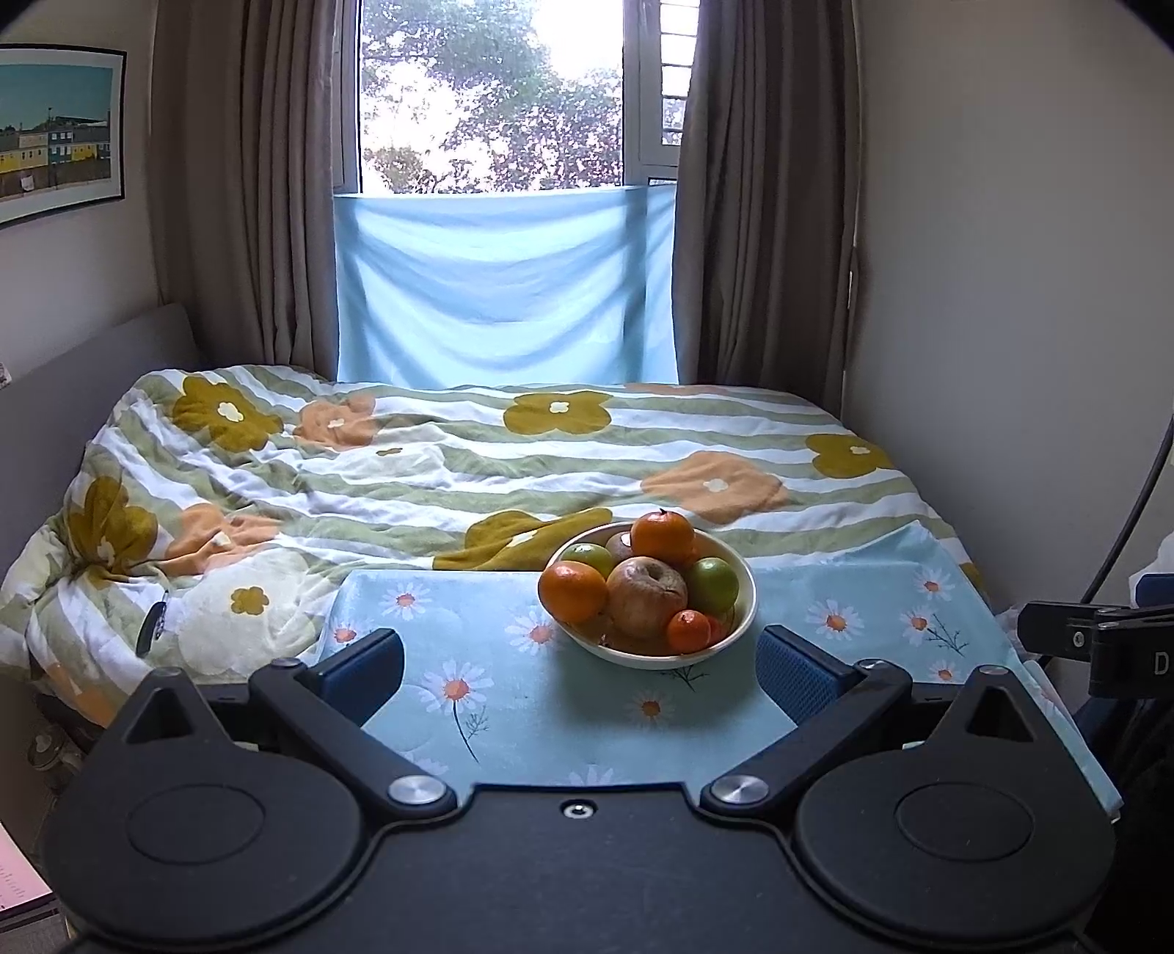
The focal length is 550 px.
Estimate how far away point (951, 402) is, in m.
1.058
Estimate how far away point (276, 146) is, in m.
1.161
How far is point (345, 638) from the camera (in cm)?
47.7
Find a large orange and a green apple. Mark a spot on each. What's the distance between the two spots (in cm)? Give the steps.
Large orange: pixel (572, 591), depth ~ 43.8 cm
Green apple: pixel (711, 581), depth ~ 48.4 cm
Offset across the image ~ 12.5 cm
Depth offset = 48.4 - 43.8 = 4.6 cm
Straight-line distance = sqrt(offset across the image**2 + depth offset**2) = sqrt(12.5**2 + 4.6**2) = 13.3 cm
